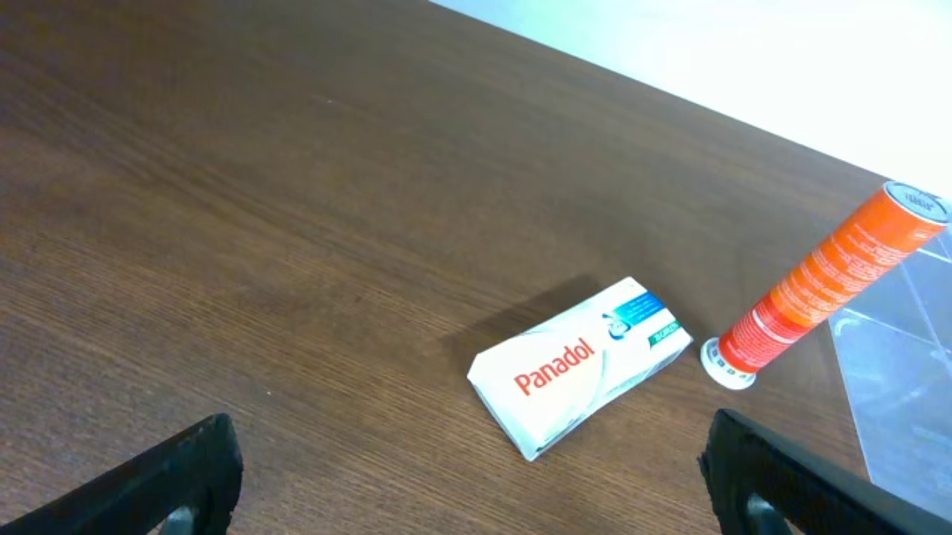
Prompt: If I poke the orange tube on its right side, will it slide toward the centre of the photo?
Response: yes

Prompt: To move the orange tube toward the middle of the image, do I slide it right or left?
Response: left

